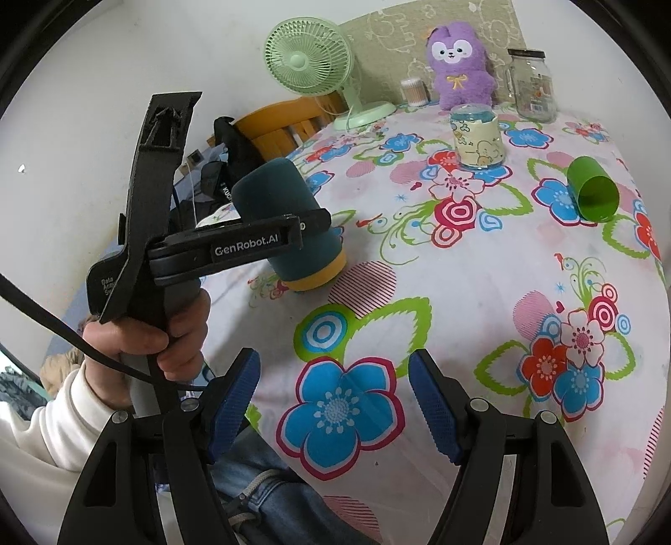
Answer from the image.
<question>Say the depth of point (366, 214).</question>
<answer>The distance from the camera to point (366, 214) is 28.5cm.</answer>
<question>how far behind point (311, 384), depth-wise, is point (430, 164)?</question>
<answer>The front-to-back separation from point (311, 384) back to point (430, 164) is 11.7cm.</answer>
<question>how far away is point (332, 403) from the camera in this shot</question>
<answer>Seen from the camera, point (332, 403) lies at a depth of 16.5cm.</answer>
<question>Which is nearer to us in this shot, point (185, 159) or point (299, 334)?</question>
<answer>In the comparison between point (185, 159) and point (299, 334), the closer to the camera is point (299, 334).</answer>
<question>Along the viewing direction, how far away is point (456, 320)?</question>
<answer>The photo places point (456, 320) at a depth of 16.5cm.</answer>
